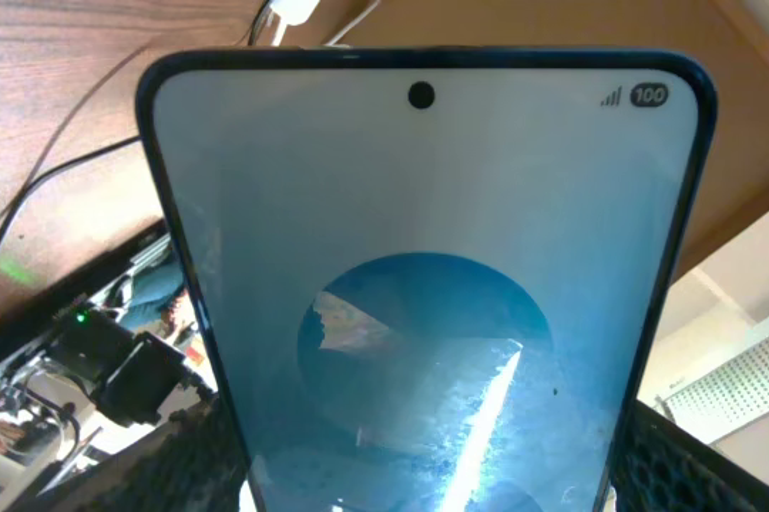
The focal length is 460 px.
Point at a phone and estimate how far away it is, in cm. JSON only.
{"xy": [426, 198], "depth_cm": 6.7}
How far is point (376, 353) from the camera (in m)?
0.080
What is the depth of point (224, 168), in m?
0.066
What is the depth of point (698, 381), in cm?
309.8
